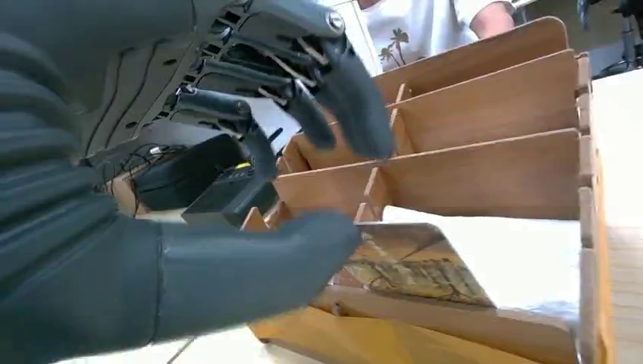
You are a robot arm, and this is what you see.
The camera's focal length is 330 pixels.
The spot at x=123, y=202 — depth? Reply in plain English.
The camera sees the spot at x=123, y=202 at a depth of 1.030 metres.
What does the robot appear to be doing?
It seems to be putting a printed card into the divided organizer or taking it out.
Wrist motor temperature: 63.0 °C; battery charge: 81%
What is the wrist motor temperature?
The wrist motor temperature is 63.0 °C.
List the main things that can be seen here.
Robotic hand, brown divided organizer, printed card, white sheet-like item, dark box-like objects, cables, person in a white shirt
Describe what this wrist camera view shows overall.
A dark robotic hand reaches in from the left over a brown organizer divided into compartments. A card with a printed picture and something white sit in the front compartments. Behind it are some dark objects, and part of a person in a white shirt with a palm tree print.
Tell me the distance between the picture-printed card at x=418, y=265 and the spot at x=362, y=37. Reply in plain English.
The Euclidean distance from the picture-printed card at x=418, y=265 to the spot at x=362, y=37 measures 0.520 metres.
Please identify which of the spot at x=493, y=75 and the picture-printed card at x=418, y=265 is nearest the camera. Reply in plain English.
Between the picture-printed card at x=418, y=265 and the spot at x=493, y=75, the nearer to the camera turns out to be the picture-printed card at x=418, y=265.
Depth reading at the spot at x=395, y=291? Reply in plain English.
The camera is separated from the spot at x=395, y=291 by 0.134 metres.
